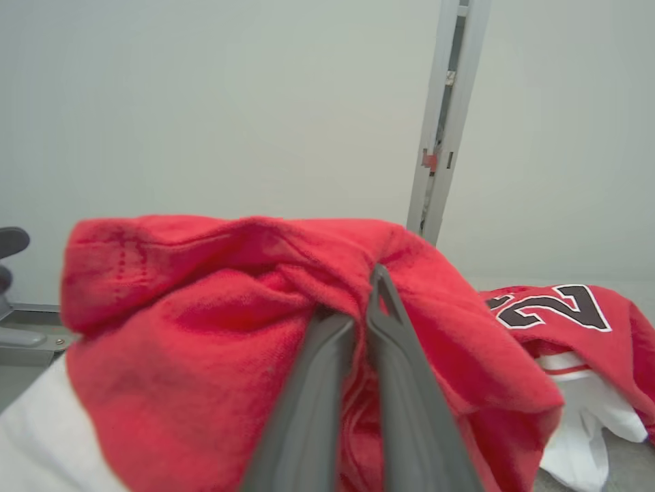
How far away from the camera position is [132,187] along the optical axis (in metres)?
0.720

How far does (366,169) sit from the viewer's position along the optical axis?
2.335 ft

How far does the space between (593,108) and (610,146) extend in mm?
101

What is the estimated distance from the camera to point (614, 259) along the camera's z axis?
32.02 inches

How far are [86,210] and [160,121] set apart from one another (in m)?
0.266

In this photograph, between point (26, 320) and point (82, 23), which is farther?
point (26, 320)

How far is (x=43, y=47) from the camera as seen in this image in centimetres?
59.8

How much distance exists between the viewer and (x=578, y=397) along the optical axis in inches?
9.04

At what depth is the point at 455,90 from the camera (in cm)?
64.9

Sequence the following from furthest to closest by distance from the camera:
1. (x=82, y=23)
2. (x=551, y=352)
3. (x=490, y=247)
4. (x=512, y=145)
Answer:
(x=490, y=247)
(x=512, y=145)
(x=82, y=23)
(x=551, y=352)

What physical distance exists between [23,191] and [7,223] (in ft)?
0.312

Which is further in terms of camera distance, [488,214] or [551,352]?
[488,214]

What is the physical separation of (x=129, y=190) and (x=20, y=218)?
0.261 meters

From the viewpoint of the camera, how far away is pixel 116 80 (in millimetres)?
627

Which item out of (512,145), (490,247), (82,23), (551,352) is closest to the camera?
(551,352)

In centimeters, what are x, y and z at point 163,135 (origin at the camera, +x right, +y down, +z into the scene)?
(-32.1, -21.7, 67.4)

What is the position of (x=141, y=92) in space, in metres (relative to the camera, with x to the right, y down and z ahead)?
(-0.347, -0.287, 0.637)

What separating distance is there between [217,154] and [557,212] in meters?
0.776

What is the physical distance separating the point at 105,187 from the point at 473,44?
31.18 inches

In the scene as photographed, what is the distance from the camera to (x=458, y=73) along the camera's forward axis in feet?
2.081

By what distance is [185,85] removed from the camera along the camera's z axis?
0.634 m

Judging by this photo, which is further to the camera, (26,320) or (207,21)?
(26,320)

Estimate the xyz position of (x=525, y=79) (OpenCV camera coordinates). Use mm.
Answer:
(394, -331, 633)
